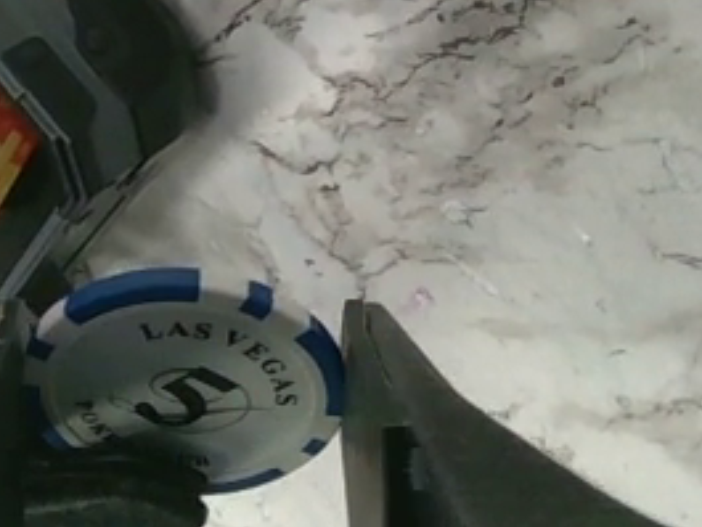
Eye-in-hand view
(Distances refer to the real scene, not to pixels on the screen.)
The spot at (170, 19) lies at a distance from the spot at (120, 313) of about 17.8 cm.
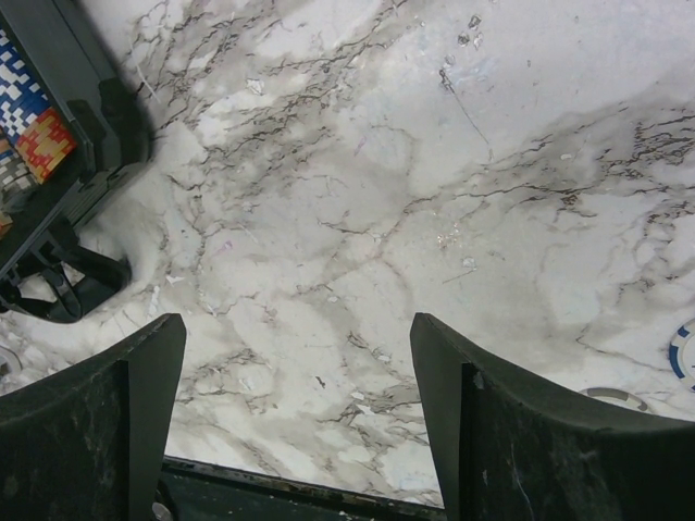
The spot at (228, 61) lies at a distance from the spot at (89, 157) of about 9.1 cm.
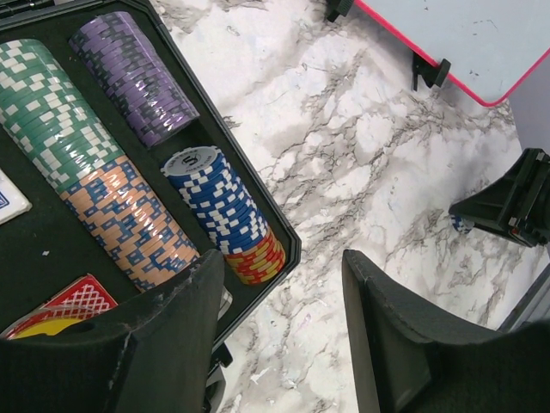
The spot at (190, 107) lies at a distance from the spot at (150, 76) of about 2.7 cm.
